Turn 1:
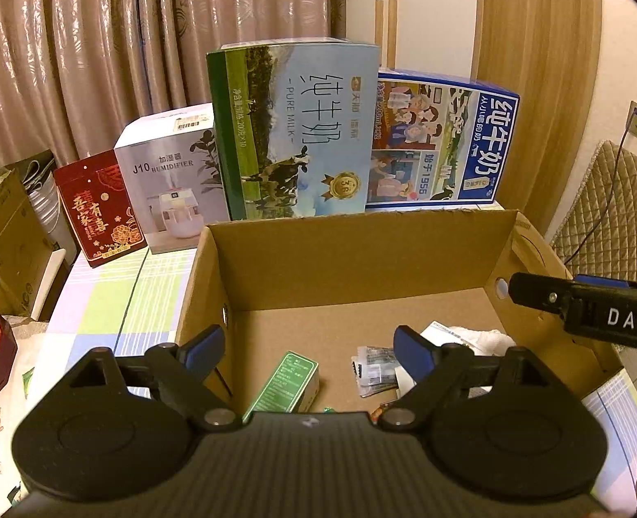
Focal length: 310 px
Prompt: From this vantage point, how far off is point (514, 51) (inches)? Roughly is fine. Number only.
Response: 17

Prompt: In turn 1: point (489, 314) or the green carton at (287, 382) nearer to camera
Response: green carton at (287, 382)

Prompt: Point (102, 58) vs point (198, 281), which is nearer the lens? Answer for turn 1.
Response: point (198, 281)

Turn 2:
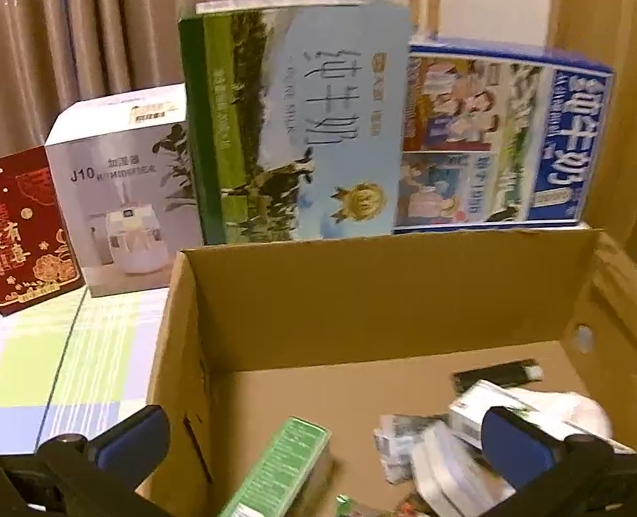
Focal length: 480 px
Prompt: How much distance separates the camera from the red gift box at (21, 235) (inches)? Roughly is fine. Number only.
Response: 17

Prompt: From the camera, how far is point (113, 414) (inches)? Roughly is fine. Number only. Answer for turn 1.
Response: 2

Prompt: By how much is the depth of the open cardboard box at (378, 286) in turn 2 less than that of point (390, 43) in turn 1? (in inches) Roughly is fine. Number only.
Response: 14

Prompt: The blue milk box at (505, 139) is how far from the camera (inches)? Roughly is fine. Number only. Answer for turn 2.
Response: 20

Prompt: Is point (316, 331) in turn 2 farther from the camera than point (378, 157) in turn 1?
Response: no

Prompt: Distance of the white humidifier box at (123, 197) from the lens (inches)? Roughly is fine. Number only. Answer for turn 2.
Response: 17

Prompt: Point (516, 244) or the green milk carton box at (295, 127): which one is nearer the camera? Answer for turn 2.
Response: point (516, 244)

